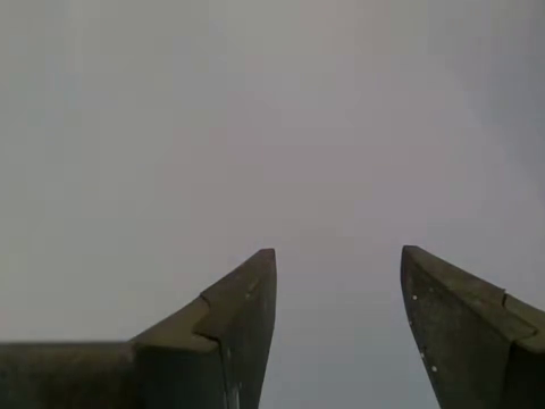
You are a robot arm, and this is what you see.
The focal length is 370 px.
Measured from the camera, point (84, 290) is 20.1 cm away.
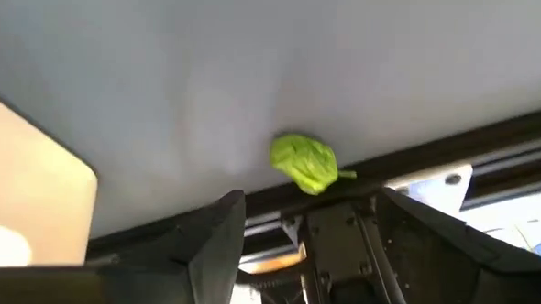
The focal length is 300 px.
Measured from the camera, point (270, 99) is 15.4 cm away.
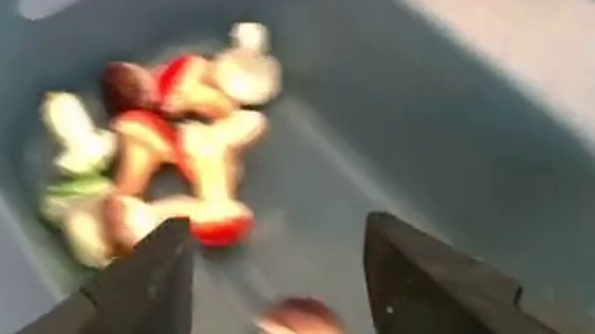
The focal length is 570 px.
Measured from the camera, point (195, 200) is 22.7 cm away.
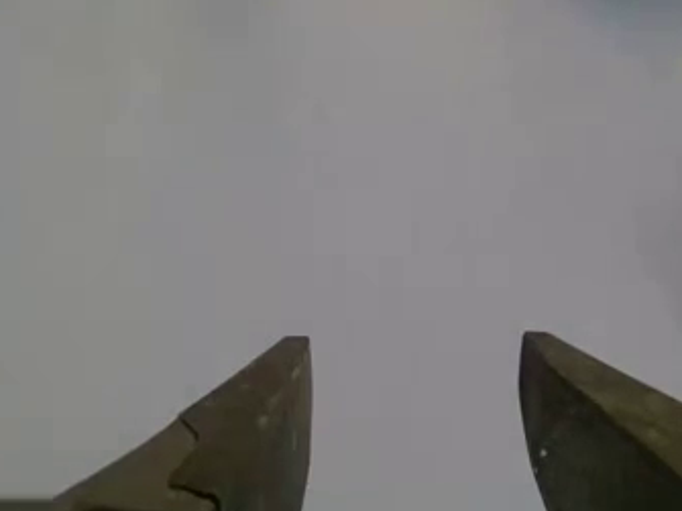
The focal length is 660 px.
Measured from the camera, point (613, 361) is 29.2 cm away.
